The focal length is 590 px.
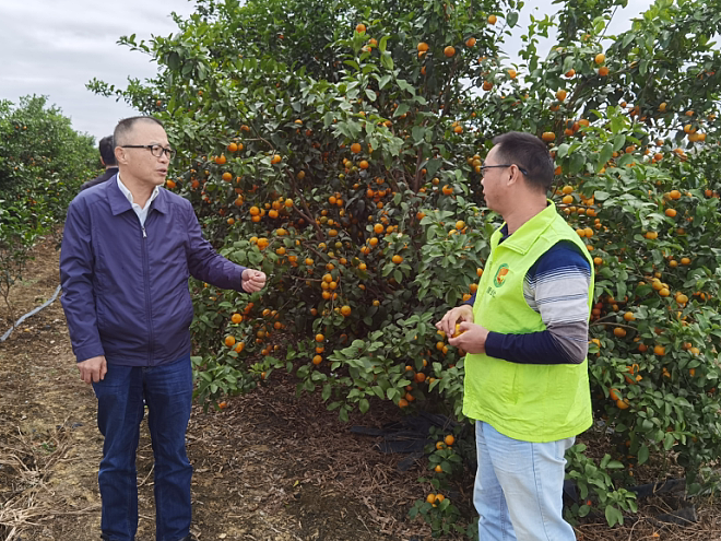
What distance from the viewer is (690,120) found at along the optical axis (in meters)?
3.07

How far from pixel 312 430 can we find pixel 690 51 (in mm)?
3155

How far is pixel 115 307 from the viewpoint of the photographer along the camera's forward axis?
7.50 feet

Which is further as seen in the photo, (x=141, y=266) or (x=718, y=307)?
(x=718, y=307)

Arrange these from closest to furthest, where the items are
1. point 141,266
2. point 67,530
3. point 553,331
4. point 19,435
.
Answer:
point 553,331 < point 141,266 < point 67,530 < point 19,435

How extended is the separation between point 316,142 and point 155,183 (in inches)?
54.8

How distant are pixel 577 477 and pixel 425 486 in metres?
1.03

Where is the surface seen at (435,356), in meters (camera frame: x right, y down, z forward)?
(0.40, 0.47, 3.26)

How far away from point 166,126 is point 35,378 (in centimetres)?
291

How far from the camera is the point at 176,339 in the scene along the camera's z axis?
242cm

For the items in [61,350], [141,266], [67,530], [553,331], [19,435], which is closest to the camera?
[553,331]

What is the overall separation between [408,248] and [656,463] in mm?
2011

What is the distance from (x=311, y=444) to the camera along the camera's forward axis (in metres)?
3.89

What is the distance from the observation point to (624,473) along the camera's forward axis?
313 centimetres

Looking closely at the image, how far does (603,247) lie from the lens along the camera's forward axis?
2.91 metres

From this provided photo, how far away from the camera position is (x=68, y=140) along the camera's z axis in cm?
1299

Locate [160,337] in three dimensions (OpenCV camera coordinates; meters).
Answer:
(-0.82, 0.27, 2.35)

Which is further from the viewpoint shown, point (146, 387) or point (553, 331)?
point (146, 387)

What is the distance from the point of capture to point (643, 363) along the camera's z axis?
2.84 m

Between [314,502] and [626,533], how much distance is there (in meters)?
1.61

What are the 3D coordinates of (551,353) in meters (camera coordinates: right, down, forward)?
(0.55, 0.24, 1.75)

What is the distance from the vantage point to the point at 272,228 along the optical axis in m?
3.61

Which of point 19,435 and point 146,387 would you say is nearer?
point 146,387
